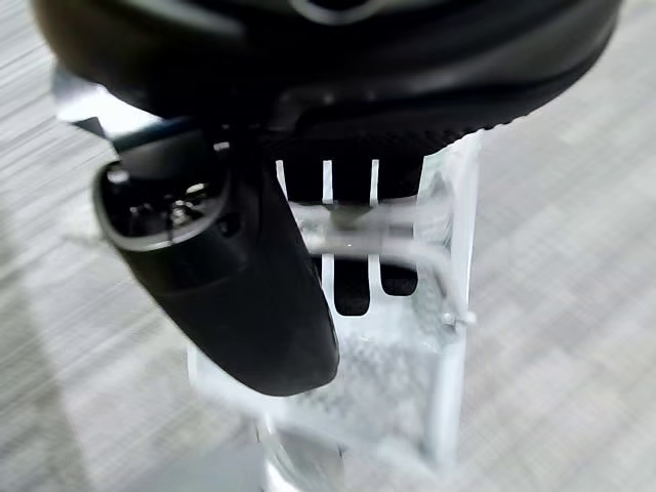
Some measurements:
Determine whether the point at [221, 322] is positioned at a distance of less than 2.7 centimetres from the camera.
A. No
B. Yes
A
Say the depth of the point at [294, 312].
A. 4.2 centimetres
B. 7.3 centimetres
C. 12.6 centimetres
B
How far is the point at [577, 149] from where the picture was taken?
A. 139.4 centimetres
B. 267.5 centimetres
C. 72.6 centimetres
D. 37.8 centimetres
C
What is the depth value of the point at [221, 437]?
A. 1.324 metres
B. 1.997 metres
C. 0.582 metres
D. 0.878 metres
C
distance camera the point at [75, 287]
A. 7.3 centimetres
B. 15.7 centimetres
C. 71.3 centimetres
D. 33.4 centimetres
C
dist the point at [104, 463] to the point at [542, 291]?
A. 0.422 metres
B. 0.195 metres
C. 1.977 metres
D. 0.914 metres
D
